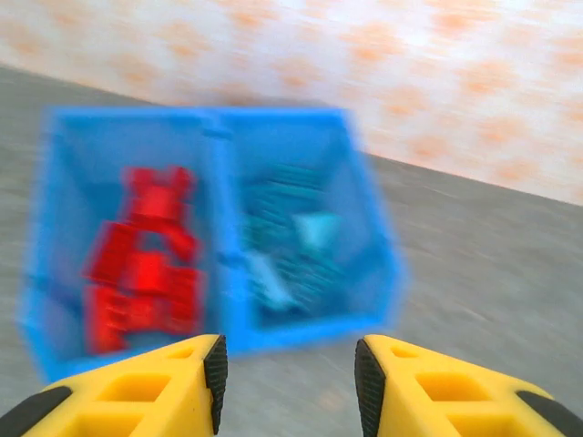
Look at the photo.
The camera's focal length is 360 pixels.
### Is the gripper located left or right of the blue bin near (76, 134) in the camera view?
right

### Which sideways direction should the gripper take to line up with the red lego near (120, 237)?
left

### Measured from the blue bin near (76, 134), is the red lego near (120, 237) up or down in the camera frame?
down

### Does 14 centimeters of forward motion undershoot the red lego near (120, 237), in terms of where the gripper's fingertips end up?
yes

